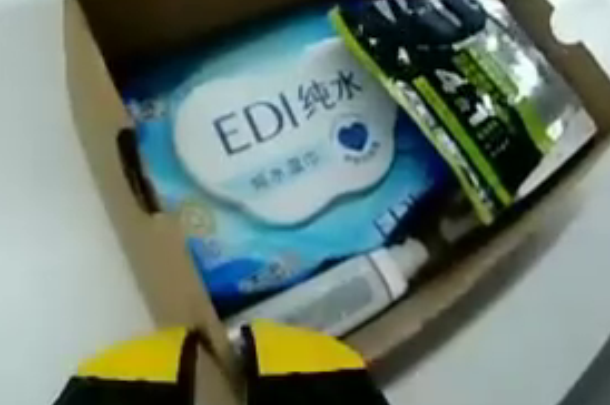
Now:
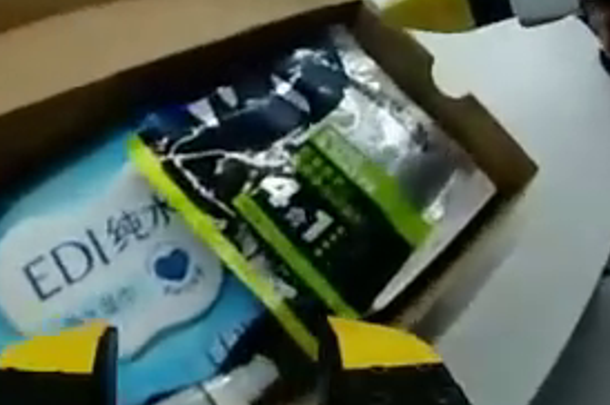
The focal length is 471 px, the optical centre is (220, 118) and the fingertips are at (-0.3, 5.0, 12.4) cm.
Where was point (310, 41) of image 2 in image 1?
out of view
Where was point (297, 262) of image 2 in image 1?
[465, 141]
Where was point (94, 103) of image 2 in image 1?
out of view
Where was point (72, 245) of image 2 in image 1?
[264, 106]
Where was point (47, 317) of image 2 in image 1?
[233, 174]
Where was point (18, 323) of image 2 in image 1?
[202, 178]
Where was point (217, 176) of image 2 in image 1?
[399, 60]
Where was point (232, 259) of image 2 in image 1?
[422, 124]
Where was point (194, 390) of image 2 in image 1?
[363, 259]
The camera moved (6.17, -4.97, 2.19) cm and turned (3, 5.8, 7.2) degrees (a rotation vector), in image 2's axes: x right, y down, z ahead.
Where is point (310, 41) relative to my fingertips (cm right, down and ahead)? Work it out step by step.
Same point in image 1: out of view, so can't triangulate
Estimated depth ~ 26.6 cm
Right of the camera ~ 5.2 cm
Down from the camera ~ -4.5 cm
Offset = (right, down, depth) - fingertips = (5.2, -4.5, 26.6) - (-0.3, 5.0, 12.4) = (5.5, -9.5, 14.2) cm
Would closing now pinch that exact spot? no
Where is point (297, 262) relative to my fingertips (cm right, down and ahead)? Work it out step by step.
Same point in image 1: (465, 141)
Lens distortion: significant, but it mostly cancels in the depth
Corrected for the turn = (465, 141) rotated by (-3, -5.8, -7.2) degrees = (410, 137)
Parallax in y = 137 - 262 = -125 px
Pixels from centre = 137 - 118 = 19 px
Depth = (focal length * move down - pixels from centre * move ahead) / parallax = (471 * (-4.97) - 19 * 2.19) / (-125) = (-2340.87 - 41.61) / (-125) = -2382.48 / (-125) = 19.1 cm
Right of the camera ~ 3.2 cm
Down from the camera ~ 6.1 cm
Offset = (right, down, depth) - fingertips = (3.2, 6.1, 19.1) - (-0.3, 5.0, 12.4) = (3.5, 1.1, 6.7) cm
Would closing now pinch that exact spot? no
